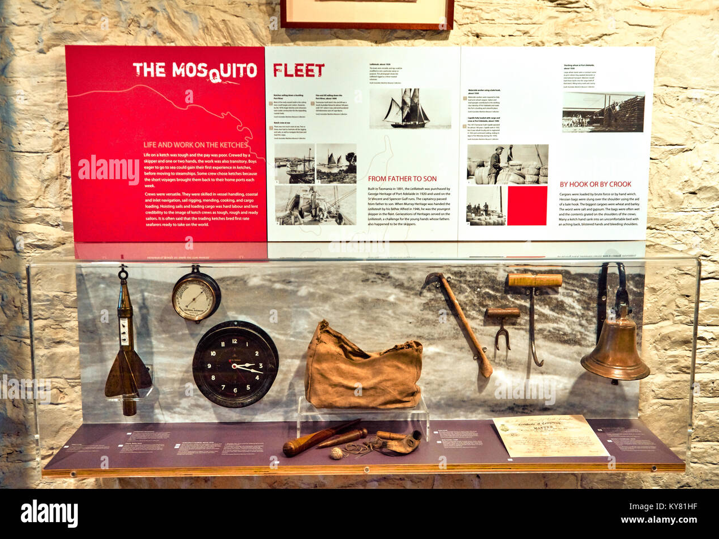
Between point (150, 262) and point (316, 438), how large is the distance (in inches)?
38.4

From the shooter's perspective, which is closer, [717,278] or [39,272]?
[39,272]

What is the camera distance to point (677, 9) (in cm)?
232

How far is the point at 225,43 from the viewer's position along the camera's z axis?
231cm

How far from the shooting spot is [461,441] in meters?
2.20

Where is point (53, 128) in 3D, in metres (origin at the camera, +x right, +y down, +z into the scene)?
(-1.33, -0.61, 2.31)

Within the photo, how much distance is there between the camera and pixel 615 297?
2228 mm

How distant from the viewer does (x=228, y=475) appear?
2103 millimetres

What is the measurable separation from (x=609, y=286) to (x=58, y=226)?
7.88 ft

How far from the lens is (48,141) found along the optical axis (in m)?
2.32

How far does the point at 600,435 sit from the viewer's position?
2.24 metres

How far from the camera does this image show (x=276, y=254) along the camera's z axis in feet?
7.03

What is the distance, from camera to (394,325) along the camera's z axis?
2.30 metres

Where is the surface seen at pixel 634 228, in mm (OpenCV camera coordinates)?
(1246, -186, 2409)

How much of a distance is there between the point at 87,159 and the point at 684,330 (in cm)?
261

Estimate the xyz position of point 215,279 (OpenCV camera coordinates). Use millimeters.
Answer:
(-590, 39, 2179)

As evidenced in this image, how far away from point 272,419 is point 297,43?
1636 millimetres

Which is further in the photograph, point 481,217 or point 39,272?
point 481,217

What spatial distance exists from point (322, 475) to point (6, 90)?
2.22 m

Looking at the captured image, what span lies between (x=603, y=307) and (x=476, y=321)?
53 cm
